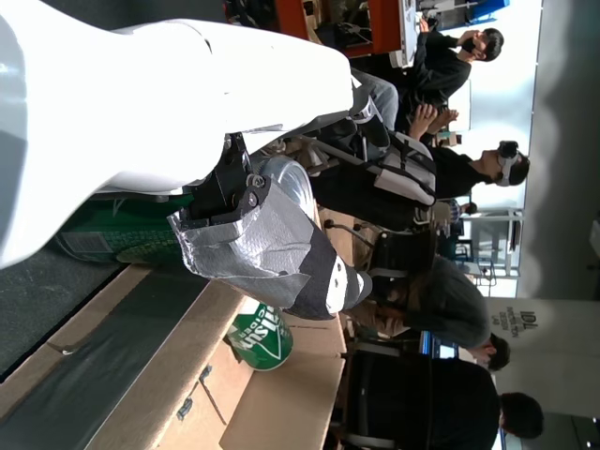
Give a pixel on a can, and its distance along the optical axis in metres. 122,234, 0.197m
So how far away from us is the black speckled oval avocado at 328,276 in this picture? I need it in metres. I can't tell, because I don't see any black speckled oval avocado.
